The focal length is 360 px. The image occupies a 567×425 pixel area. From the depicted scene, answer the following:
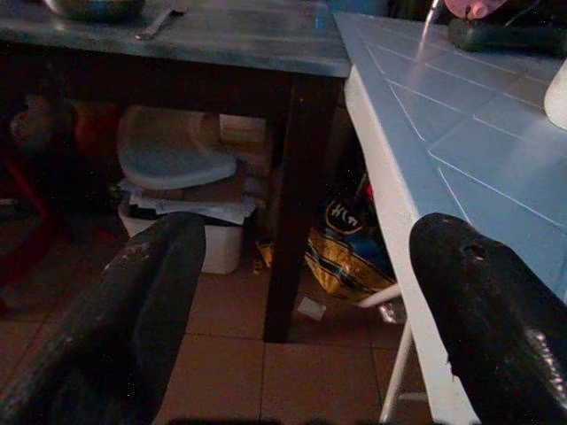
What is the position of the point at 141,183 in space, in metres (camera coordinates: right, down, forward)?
(-0.340, -0.063, 0.836)

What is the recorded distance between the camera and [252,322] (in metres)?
0.875

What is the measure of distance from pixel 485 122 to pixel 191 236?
0.323 m

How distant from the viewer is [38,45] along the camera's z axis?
0.403 m

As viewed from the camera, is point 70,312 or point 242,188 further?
point 242,188

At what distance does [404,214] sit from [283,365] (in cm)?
68.3

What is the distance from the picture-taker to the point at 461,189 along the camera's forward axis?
0.786 ft

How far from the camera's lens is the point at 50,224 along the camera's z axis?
88.0cm

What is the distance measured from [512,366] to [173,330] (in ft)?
0.214

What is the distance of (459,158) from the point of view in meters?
0.271

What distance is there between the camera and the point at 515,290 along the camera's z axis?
66 millimetres

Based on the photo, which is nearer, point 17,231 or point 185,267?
point 185,267

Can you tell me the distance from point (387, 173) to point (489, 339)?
0.209m

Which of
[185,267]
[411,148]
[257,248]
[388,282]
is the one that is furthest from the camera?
[257,248]

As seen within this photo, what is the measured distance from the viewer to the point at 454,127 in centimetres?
31.1

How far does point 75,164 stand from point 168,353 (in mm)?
1061

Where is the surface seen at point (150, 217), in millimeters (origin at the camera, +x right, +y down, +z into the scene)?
(-319, 15, 835)

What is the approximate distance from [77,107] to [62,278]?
1.425ft

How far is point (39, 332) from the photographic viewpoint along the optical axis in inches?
31.92

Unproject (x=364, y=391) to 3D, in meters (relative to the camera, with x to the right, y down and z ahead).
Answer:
(0.167, 0.395, 0.789)

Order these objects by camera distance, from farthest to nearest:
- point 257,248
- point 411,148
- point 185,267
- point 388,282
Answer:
1. point 257,248
2. point 388,282
3. point 411,148
4. point 185,267

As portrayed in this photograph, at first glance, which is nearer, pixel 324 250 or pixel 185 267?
pixel 185 267

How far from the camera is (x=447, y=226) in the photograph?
0.310ft
